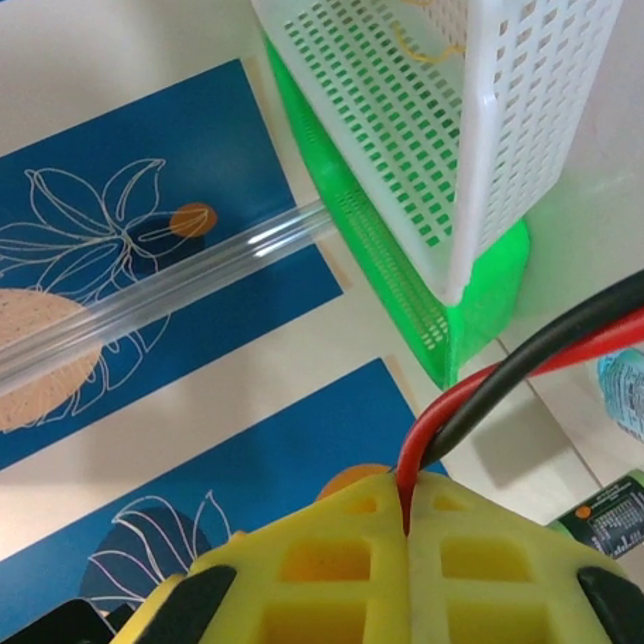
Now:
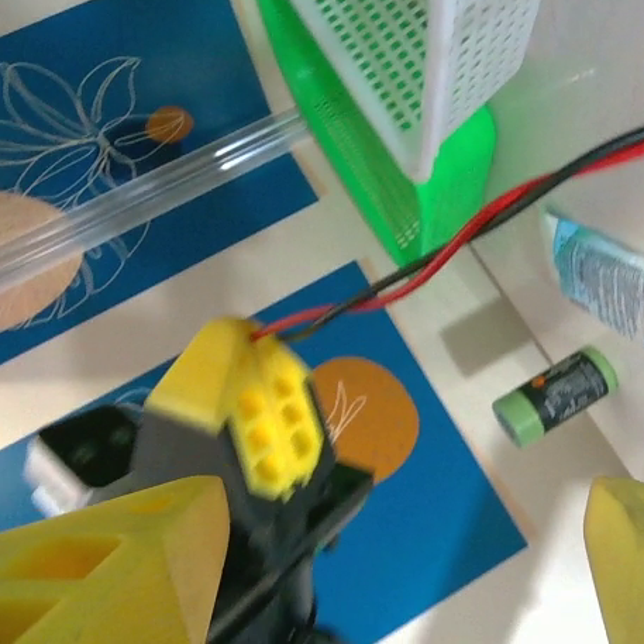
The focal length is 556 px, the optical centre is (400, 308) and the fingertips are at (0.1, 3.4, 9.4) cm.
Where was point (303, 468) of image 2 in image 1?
out of view
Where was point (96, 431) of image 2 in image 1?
[58, 638]
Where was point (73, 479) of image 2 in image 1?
out of view
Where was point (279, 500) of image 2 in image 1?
out of view
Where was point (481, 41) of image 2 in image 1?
[516, 165]
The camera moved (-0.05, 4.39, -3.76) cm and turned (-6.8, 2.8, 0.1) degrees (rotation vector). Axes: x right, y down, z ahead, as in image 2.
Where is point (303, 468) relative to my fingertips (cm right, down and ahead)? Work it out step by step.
In image 1: out of view, so can't triangulate
Depth: about 20.5 cm
Right of the camera = (x - centre x) * depth / focal length = (303 - 400) * 20.5 / 556 = -3.6 cm
Down from the camera = (y - centre y) * depth / focal length = (468 - 308) * 20.5 / 556 = 5.9 cm
Offset = (right, down, depth) - fingertips = (-3.6, 5.9, 20.5) - (0.1, 3.4, 9.4) = (-3.7, 2.5, 11.1) cm
If I closed now, would that point be between the fingertips? no
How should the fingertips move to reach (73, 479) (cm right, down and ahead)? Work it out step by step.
In image 1: out of view, so can't triangulate
Depth: about 22.2 cm
Right of the camera: about -13.2 cm
Down from the camera: about 6.9 cm
Offset = (right, down, depth) - fingertips = (-13.2, 6.9, 22.2) - (0.1, 3.4, 9.4) = (-13.3, 3.5, 12.8) cm
If I closed now, would that point be between the fingertips? no
